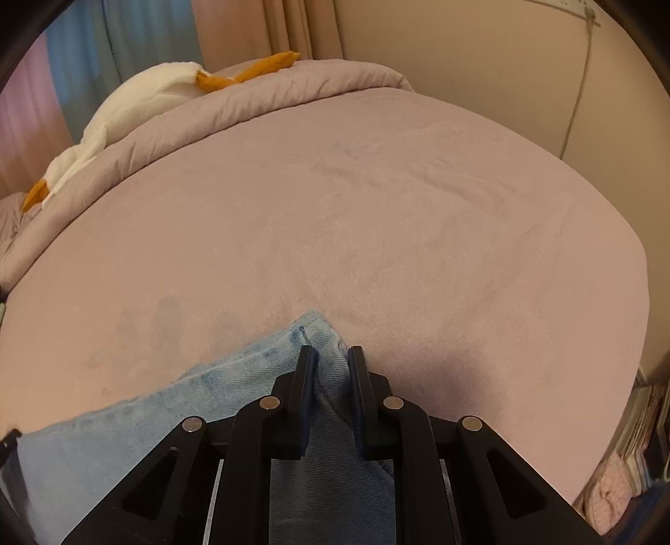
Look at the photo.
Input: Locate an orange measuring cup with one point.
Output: Not in this picture
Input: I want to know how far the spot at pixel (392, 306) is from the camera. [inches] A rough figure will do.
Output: About 5 in
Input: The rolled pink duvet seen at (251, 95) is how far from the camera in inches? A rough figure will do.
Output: About 16 in
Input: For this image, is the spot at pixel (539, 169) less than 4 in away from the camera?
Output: Nope
